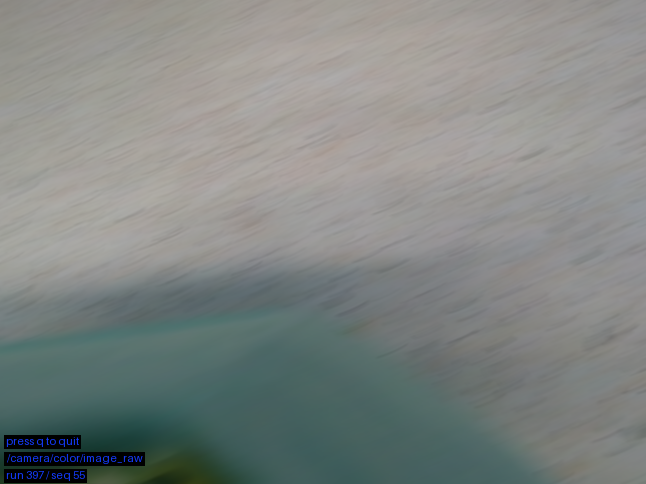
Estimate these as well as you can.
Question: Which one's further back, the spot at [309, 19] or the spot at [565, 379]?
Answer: the spot at [309, 19]

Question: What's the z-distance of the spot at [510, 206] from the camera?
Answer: 21.3 cm

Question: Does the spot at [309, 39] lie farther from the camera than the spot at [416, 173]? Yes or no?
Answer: yes

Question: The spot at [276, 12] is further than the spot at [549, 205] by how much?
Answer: 13.6 cm

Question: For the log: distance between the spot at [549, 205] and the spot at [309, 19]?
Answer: 21.6 cm

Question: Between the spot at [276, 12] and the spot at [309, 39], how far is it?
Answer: 4.8 cm

